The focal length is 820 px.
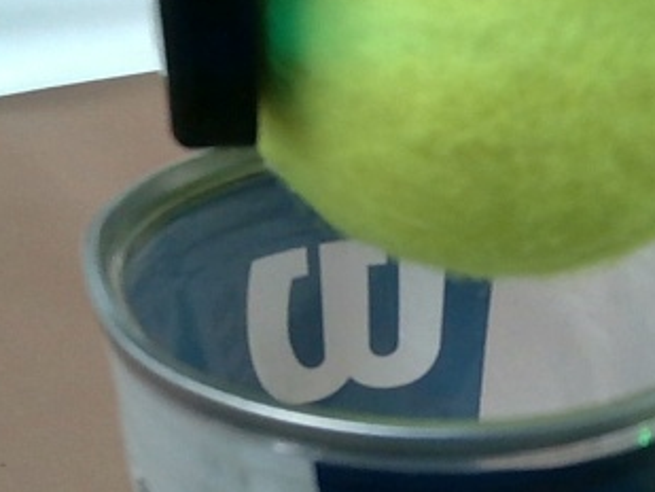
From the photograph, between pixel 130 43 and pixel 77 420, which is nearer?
pixel 77 420

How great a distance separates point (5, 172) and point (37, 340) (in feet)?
0.433

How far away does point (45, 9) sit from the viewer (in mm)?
656

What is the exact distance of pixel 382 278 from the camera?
0.135 metres

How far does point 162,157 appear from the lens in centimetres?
48.9

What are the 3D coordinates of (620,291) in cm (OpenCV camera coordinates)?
(4.4, 0.7, 11.8)

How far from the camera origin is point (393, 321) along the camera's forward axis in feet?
0.453

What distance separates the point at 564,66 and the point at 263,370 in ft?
0.259

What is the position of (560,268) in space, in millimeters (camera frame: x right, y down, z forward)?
(24, 2, 83)

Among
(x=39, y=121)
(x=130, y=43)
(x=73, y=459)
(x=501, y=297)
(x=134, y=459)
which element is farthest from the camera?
(x=130, y=43)

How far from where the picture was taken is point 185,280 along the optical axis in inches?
4.71

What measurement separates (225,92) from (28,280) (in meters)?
0.346

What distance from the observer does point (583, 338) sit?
12.7 cm

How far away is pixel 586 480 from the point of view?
0.073 metres

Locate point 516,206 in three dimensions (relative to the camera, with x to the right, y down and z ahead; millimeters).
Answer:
(17, -4, 75)

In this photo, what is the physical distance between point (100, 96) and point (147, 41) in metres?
0.102

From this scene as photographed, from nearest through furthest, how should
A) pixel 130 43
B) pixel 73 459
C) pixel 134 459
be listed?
pixel 134 459 < pixel 73 459 < pixel 130 43

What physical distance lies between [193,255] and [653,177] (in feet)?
0.221

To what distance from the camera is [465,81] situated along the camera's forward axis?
6.9 cm

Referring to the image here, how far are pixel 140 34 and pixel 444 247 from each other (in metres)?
0.587

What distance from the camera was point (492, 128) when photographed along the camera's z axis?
0.071 m

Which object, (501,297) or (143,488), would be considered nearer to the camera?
(143,488)

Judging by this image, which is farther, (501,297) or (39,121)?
(39,121)
